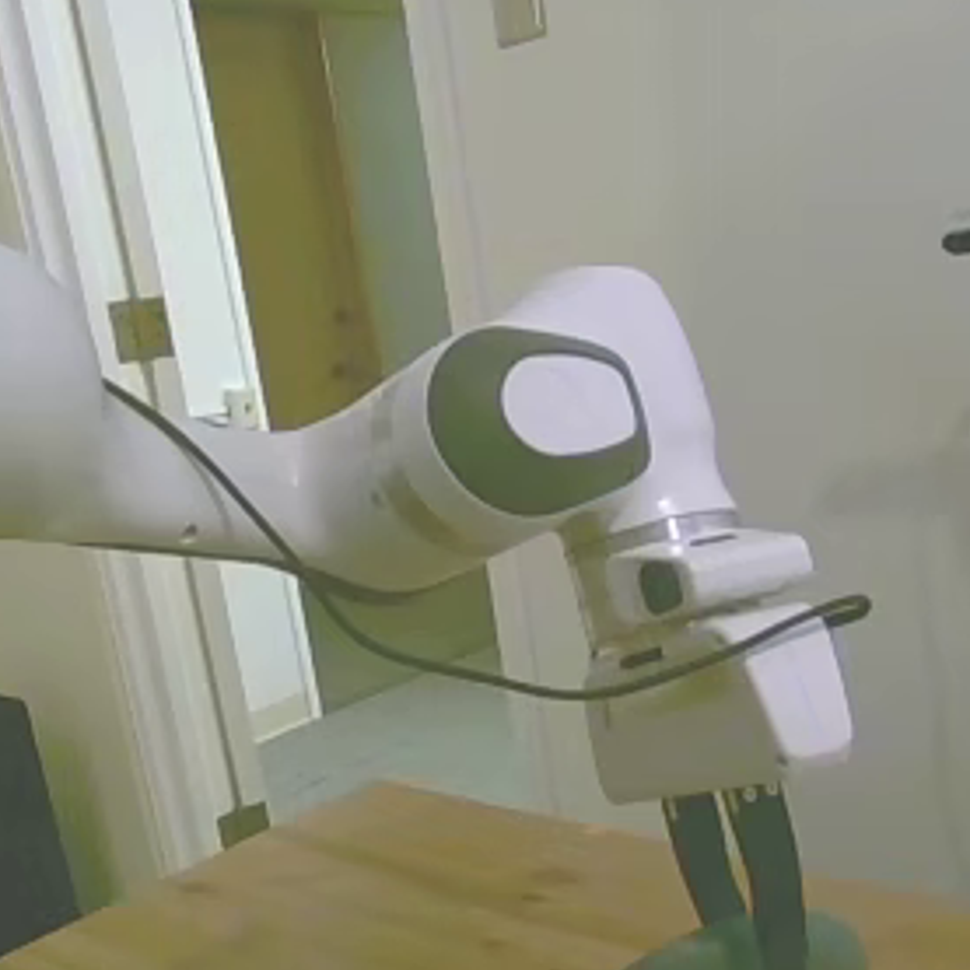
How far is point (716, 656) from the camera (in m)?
0.61
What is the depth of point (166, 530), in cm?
59.6
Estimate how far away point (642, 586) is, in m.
0.62
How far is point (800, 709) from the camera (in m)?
0.57
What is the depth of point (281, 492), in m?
0.64
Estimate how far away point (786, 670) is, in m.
0.57
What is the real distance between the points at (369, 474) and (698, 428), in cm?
15.6
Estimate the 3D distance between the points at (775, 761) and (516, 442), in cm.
17.0
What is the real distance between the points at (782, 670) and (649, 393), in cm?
14.9
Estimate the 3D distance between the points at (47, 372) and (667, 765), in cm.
33.8
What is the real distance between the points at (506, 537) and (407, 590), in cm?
9.1
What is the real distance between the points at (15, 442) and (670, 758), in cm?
33.3
